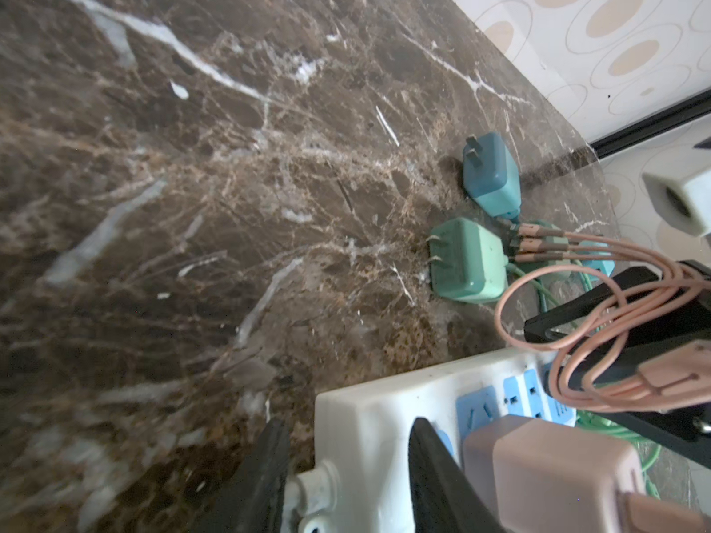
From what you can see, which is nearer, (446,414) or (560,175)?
(446,414)

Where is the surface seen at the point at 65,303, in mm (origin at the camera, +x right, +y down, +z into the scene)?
(-79, 9, 79)

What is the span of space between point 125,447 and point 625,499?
0.483 ft

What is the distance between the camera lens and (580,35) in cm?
42.4

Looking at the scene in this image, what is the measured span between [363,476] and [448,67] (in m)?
0.29

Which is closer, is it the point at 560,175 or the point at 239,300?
the point at 239,300

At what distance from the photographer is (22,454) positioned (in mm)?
68

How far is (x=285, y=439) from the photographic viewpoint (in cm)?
9.5

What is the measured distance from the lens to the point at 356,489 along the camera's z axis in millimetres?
94

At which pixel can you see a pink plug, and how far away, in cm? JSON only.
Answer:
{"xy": [561, 471], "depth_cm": 9.8}

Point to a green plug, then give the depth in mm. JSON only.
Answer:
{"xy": [466, 263], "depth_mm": 167}

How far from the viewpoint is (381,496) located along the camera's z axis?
93mm

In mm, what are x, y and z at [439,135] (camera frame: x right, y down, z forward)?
(63, -93, 229)

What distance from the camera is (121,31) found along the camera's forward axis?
102mm

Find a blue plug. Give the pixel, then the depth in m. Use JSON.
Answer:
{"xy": [492, 173], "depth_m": 0.212}

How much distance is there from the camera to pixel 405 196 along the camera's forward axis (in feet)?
0.61

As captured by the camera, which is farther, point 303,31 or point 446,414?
point 303,31

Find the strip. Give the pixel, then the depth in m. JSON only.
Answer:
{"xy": [367, 415], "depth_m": 0.097}

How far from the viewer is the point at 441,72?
0.836 ft

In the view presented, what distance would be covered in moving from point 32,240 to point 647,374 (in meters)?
0.24

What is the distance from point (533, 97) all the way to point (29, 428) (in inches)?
21.30
